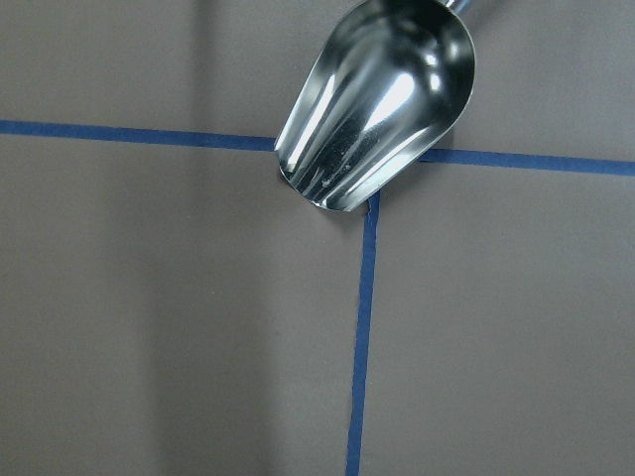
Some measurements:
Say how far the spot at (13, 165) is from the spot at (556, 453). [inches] 18.1 inches
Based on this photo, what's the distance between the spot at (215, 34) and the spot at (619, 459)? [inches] 17.2 inches
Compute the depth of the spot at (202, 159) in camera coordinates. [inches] 13.2 inches
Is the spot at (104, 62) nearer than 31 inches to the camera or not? Yes
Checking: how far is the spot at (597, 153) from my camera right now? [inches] 13.1 inches
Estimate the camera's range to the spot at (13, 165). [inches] 13.3 inches
